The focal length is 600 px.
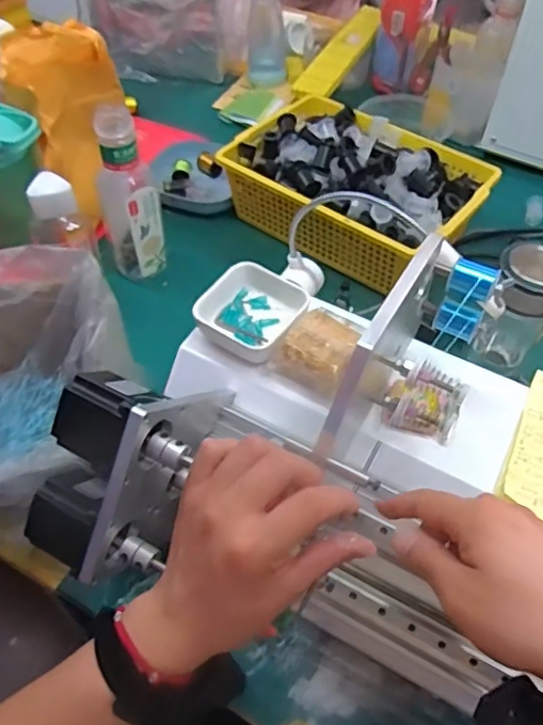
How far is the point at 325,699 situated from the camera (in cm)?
47.4

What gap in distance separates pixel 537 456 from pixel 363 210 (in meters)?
0.419

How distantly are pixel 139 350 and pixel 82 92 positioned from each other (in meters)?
0.334

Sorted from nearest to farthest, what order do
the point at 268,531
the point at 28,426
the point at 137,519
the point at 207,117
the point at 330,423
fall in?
1. the point at 268,531
2. the point at 330,423
3. the point at 137,519
4. the point at 28,426
5. the point at 207,117

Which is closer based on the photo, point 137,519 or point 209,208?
point 137,519

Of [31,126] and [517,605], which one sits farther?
[31,126]

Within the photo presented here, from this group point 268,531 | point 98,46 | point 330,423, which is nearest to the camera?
point 268,531

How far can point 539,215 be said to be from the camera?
0.921 metres

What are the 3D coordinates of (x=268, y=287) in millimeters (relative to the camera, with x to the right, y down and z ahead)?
(-3, -65, 560)

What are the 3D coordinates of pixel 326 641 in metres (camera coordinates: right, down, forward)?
(0.049, 0.246, 0.505)

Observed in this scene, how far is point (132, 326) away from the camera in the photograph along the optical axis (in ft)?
2.784

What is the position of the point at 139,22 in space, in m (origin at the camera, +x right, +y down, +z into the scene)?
(-0.250, -0.635, 1.234)

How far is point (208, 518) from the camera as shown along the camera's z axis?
339 millimetres

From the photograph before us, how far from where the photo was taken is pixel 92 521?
412mm

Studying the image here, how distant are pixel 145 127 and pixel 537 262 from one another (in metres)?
0.830

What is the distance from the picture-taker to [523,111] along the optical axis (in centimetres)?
97.1

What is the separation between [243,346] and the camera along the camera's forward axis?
51.5cm

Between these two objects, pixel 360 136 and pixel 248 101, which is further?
pixel 248 101

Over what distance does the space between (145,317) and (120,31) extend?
70.3 cm

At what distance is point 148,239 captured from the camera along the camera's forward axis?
2.582 feet

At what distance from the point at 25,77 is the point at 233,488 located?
64.1cm

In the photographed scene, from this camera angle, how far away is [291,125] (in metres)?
0.928

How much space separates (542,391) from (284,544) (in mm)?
292
